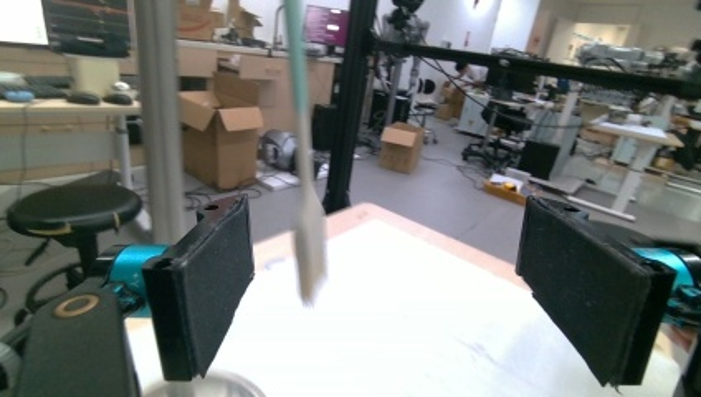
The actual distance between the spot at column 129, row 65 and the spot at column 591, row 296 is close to 1.88 m.
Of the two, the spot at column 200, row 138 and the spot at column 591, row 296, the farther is the spot at column 200, row 138.
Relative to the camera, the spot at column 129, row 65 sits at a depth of 1.55 m.
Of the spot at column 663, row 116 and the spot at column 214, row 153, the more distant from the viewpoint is the spot at column 663, row 116.
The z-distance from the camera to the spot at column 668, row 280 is 0.06 m.
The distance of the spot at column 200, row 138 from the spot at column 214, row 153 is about 0.15 m.
